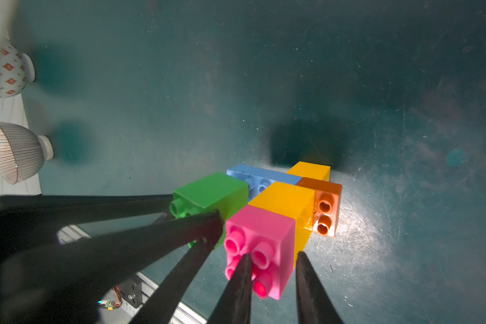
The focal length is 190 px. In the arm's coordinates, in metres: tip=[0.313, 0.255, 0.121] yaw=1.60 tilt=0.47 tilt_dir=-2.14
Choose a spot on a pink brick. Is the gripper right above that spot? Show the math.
Pink brick: pixel (261, 225)
Spot straight below the gripper: (268, 265)
Gap right in the image: about -0.003 m
Gap up in the image: about 0.020 m
Image right, in the arm's axes = (cos(yaw), sin(yaw)) = (cos(1.60), sin(1.60)) = (-0.029, 1.000)
Image up, in the arm's axes = (-sin(yaw), cos(yaw)) = (-1.000, -0.029)
Move = gap right * image right + gap up * image up = -0.003 * (-0.029, 1.000) + 0.020 * (-1.000, -0.029) = (-0.020, -0.004) m
Target = tip + move = (0.313, 0.255) + (-0.020, -0.004) = (0.293, 0.251) m
Distance to move = sqrt((-0.020)^2 + (-0.004)^2) = 0.02040 m
Lined up (within 0.02 m)? 0.02040 >= 0.02, so no
